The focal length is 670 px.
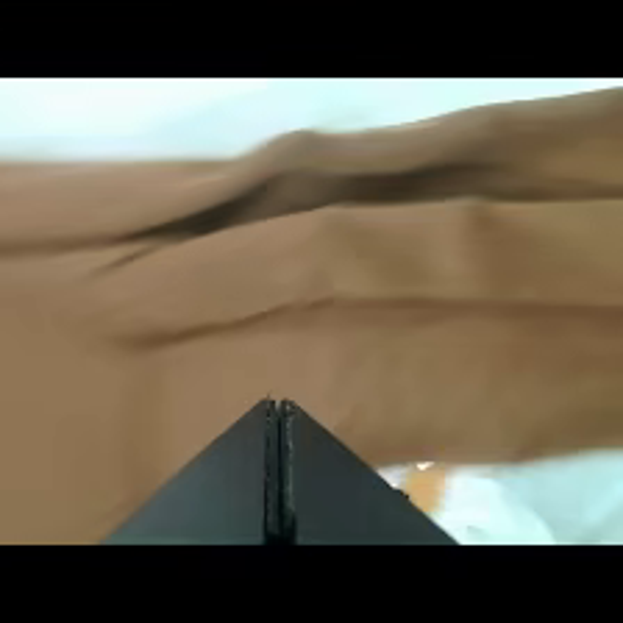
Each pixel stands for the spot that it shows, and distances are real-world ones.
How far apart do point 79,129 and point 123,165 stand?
0.021 metres

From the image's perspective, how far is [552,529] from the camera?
41.1cm

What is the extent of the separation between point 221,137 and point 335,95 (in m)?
0.066

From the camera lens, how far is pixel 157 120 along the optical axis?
0.274 meters

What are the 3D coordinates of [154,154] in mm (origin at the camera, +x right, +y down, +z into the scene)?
(-56, -69, 275)

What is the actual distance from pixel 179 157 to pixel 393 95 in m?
0.123

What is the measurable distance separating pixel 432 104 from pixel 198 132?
0.136 metres

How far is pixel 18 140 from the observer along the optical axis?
0.813ft

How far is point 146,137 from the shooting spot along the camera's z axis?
272mm

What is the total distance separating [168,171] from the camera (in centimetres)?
27.9

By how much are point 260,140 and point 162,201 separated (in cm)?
5.4

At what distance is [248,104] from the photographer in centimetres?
29.5

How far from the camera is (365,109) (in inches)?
12.94

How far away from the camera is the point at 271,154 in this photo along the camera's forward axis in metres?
0.303

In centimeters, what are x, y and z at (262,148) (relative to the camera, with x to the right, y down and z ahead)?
(-1.2, -7.8, 30.0)

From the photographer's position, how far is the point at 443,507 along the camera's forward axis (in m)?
0.363

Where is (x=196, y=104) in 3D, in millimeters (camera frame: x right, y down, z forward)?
(-40, -92, 283)

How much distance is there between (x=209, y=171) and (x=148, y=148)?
0.093 feet
